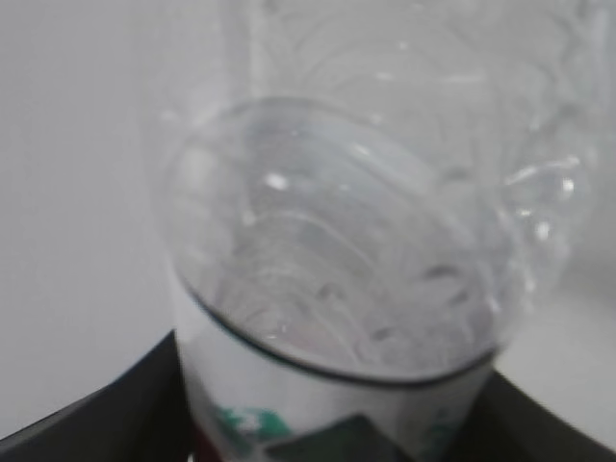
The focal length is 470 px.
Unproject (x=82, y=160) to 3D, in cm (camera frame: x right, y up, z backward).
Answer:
(-14.6, 3.5, -30.9)

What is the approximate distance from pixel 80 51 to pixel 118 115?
0.150 feet

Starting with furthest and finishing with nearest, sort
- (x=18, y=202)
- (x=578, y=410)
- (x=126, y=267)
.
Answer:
(x=126, y=267)
(x=18, y=202)
(x=578, y=410)

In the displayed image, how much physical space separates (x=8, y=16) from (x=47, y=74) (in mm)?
39

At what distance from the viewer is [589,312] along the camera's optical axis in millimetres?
228

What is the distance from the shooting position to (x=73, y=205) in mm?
305

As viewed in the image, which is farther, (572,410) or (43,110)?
(43,110)

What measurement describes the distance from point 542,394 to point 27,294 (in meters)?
0.31

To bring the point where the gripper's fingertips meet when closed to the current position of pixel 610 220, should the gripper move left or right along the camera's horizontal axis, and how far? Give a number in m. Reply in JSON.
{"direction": "right", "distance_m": 0.128}

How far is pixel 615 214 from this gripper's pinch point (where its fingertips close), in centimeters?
15.5

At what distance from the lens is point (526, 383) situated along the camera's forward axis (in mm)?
278

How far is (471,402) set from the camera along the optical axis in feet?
0.28

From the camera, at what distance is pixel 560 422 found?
78 mm

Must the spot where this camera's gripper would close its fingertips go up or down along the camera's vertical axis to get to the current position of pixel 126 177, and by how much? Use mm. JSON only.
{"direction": "up", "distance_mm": 57}

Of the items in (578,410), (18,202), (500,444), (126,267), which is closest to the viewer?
(500,444)

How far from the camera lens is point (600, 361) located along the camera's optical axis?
0.23 meters

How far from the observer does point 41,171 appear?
297 mm

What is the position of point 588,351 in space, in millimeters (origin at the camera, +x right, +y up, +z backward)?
(138, -67, -235)

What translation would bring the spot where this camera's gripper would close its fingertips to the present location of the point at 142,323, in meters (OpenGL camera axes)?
(-0.115, -0.042, -0.204)

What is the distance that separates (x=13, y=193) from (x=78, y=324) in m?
0.09

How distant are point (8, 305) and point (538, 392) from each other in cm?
31.5

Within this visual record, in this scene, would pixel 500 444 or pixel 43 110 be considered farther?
pixel 43 110

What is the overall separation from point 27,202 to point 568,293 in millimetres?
308

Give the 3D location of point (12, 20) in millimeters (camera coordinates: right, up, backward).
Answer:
(-181, 119, -291)

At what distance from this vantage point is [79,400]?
29.6 centimetres

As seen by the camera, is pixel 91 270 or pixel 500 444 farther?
pixel 91 270

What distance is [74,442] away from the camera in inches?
2.68
